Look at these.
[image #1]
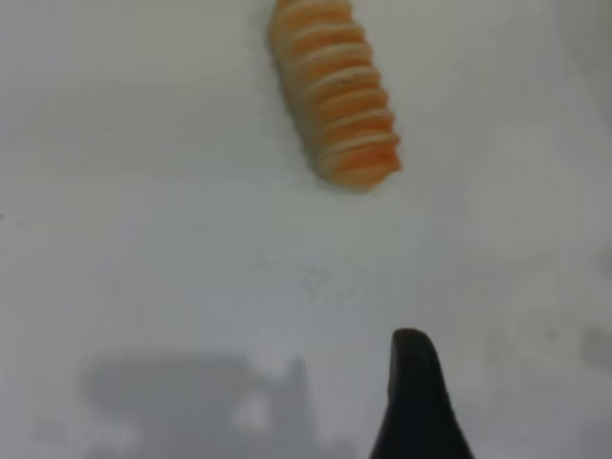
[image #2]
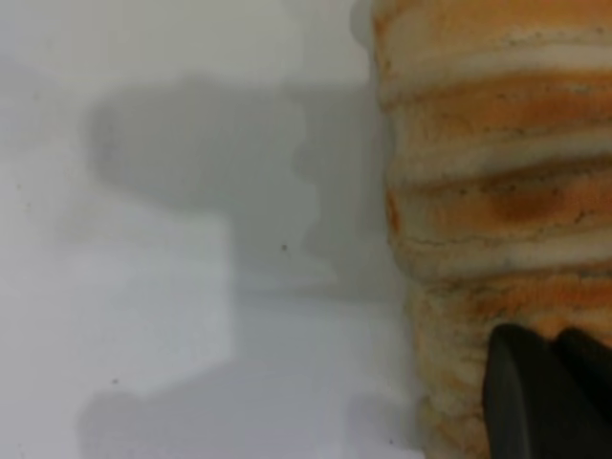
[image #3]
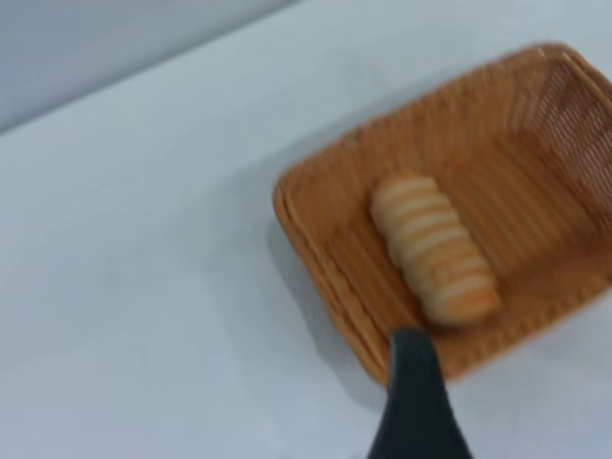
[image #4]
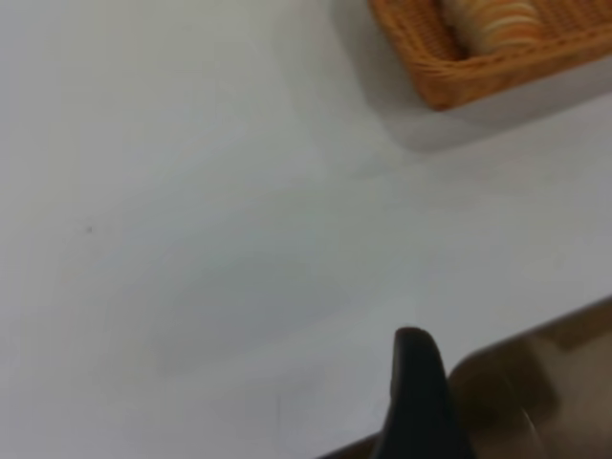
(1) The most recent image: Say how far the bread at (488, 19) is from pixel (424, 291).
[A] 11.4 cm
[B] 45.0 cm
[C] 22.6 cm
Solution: C
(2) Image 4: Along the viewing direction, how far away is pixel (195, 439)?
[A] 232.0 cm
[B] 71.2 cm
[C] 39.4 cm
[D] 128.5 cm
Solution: C
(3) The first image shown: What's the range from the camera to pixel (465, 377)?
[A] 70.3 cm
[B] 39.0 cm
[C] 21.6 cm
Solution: B
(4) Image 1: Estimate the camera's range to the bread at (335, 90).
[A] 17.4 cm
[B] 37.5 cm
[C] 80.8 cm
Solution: B
